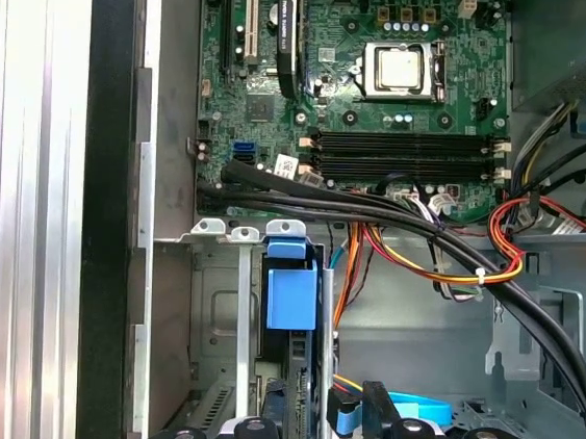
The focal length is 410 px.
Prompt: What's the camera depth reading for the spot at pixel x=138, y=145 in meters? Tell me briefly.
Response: 0.176 m from the camera.

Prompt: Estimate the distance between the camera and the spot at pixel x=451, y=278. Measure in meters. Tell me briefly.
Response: The spot at pixel x=451, y=278 sits about 0.239 m away.

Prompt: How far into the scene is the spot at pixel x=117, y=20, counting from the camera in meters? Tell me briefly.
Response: Estimated at 0.174 m.

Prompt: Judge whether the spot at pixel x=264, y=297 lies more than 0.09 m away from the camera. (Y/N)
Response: Y.

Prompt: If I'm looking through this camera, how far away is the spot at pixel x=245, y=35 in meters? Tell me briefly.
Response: Maybe 0.330 m.

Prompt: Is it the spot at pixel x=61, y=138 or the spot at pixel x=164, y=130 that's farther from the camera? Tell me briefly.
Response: The spot at pixel x=61, y=138 is the more distant one.

